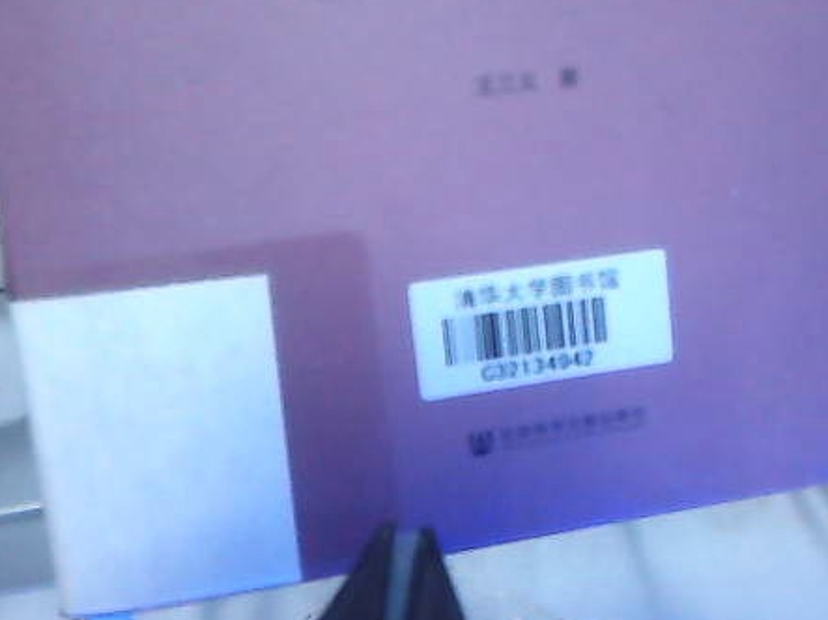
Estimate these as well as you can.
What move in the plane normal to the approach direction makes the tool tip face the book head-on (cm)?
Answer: 0.2 centimetres to the right / 3.0 centimetres up
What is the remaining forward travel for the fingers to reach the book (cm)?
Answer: Roughly 4.7 centimetres
